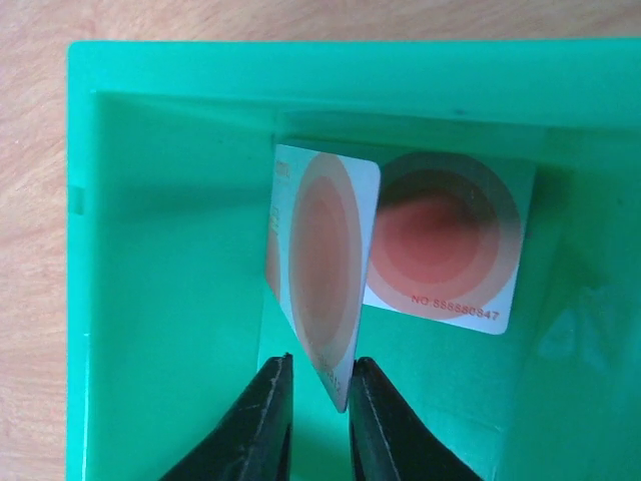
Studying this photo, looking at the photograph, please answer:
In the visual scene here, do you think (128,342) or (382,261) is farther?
(382,261)

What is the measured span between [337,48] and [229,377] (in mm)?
127

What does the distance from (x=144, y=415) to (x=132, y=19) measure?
170 mm

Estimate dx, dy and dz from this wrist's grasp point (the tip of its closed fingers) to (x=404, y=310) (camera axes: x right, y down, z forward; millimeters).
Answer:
(29, -9, 39)

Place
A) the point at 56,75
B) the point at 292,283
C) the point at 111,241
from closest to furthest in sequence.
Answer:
the point at 111,241
the point at 292,283
the point at 56,75

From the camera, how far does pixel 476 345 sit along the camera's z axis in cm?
12.8

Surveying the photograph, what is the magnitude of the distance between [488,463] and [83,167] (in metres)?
0.150

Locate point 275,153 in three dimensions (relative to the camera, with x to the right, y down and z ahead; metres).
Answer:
(-0.015, -0.030, 0.140)

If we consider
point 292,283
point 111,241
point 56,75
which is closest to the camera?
point 111,241

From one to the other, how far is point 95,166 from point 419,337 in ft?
0.361

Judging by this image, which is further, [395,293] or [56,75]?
[56,75]

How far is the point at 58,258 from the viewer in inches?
8.98

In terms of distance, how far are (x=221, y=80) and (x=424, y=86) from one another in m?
0.036

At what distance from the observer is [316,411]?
0.159m

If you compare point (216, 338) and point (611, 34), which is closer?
point (611, 34)

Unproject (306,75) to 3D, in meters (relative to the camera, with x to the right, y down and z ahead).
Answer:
(-0.002, -0.026, 0.064)

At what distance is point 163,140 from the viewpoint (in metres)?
0.101

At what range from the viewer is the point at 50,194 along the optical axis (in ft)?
0.735

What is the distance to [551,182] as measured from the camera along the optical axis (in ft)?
0.369

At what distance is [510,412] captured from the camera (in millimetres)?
127

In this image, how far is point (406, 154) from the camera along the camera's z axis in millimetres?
126

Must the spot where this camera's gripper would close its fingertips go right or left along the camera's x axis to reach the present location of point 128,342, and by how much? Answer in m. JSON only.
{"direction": "left", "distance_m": 0.052}

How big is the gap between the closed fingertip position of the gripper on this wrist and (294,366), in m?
0.068

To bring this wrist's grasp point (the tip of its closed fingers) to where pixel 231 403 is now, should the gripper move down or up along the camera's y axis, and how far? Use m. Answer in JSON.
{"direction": "down", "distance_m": 0.032}

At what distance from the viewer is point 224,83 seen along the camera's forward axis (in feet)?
0.230

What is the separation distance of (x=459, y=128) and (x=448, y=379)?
0.082 meters

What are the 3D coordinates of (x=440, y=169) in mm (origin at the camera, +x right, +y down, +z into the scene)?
(38, -21, 122)
